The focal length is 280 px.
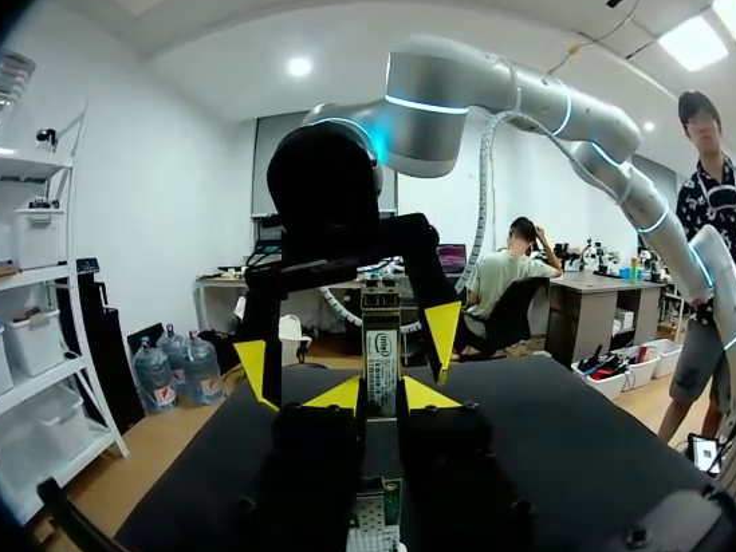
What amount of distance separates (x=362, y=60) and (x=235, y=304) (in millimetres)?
2848

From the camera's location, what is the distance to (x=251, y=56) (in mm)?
1612

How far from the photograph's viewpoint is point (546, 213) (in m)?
2.629

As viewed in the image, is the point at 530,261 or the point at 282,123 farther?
the point at 282,123

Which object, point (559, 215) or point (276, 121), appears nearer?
point (559, 215)

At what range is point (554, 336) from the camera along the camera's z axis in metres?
1.685

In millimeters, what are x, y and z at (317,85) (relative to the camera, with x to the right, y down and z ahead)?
(-515, -1842, 2247)

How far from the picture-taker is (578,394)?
374 millimetres

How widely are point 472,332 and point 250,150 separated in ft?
10.316

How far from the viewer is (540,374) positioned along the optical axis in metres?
0.480

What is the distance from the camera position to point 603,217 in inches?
88.62

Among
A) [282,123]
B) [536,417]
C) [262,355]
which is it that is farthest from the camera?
[282,123]

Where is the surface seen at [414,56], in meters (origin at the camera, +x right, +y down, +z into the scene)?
(0.044, -0.218, 0.216)

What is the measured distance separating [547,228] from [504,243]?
1.822 feet

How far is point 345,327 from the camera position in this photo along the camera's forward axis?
299.1 cm

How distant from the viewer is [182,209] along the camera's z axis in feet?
7.147

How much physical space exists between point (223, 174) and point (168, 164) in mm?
900

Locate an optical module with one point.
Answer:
(381, 354)
